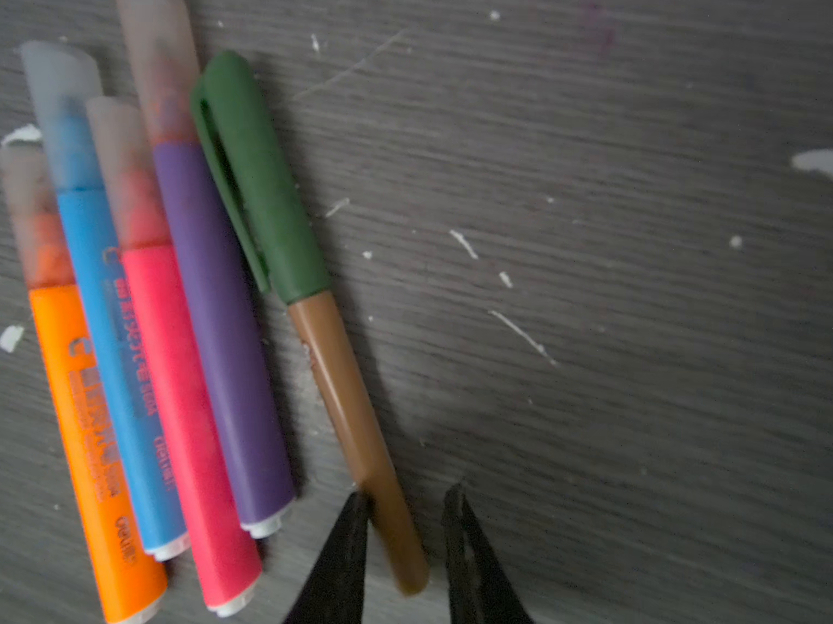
Operator: how far forward must the claw go to be level with the brown pen at (x=230, y=111)
Give it in cm. Tell me briefly.
Robot: The brown pen at (x=230, y=111) is 3.7 centimeters ahead.
Operator: how far to the purple pen at (x=154, y=14) from the fingertips
Give it in cm. Tell me briefly.
Robot: Around 13.4 centimeters, I'd say.
Operator: Is the brown pen at (x=230, y=111) on the left or right of the gripper as seen in the photo? Tell me briefly.
Robot: Left, no doubt.
Operator: In the wrist cam view, is the brown pen at (x=230, y=111) up or down from where the gripper points, and by how much? Give it in cm. Tell me briefly.
Robot: Just 8.6 centimeters up.
